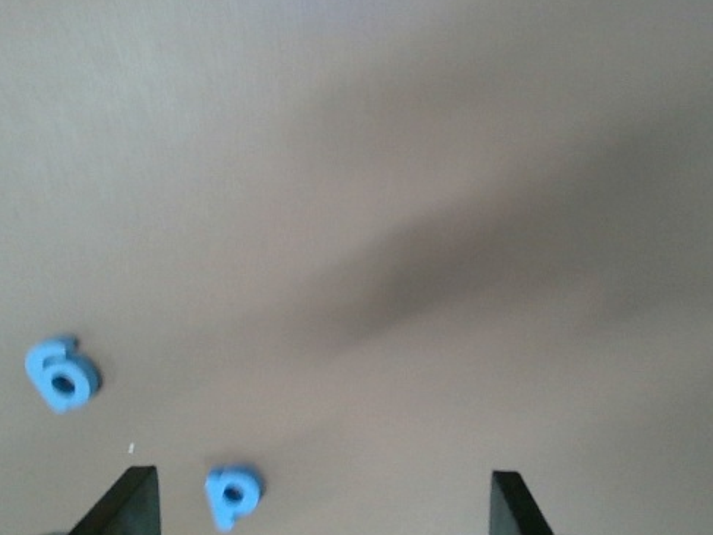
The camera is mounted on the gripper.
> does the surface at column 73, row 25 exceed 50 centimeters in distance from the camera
No
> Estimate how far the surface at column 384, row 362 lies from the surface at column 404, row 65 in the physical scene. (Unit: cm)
12.6 centimeters
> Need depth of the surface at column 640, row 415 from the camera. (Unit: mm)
262 millimeters
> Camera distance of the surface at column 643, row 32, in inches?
8.1 inches
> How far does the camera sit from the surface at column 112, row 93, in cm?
21.8 centimeters
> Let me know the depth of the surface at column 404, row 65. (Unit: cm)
21.3 centimeters
